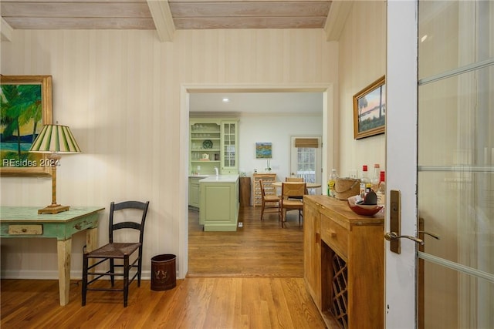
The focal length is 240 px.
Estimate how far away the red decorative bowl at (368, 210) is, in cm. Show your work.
Edge pixels: (348, 205), (383, 207)
Actual span ≈ 19.1 cm
Span in the image = √((383 - 348)² + (207 - 205)²) = 35 px
Distance from the camera = focal length × actual span / span in the image = 240 × 19.1 / 35 = 131.0 cm
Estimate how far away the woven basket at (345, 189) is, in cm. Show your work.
Edge pixels: (333, 188), (359, 188)
Actual span ≈ 20.2 cm
Span in the image = 359 - 333 = 26 px
Distance from the camera = focal length × actual span / span in the image = 240 × 20.2 / 26 = 186.5 cm
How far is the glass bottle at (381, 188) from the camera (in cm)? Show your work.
Edge pixels: (381, 170), (380, 205)
Actual span ≈ 22.6 cm
Span in the image = √((381 - 380)² + (205 - 170)²) = 35 px
Distance from the camera = focal length × actual span / span in the image = 240 × 22.6 / 35 = 155.0 cm
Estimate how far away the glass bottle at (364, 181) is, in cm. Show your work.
Edge pixels: (366, 164), (363, 195)
Actual span ≈ 23.7 cm
Span in the image = √((366 - 363)² + (195 - 164)²) = 31 px
Distance from the camera = focal length × actual span / span in the image = 240 × 23.7 / 31 = 183.5 cm
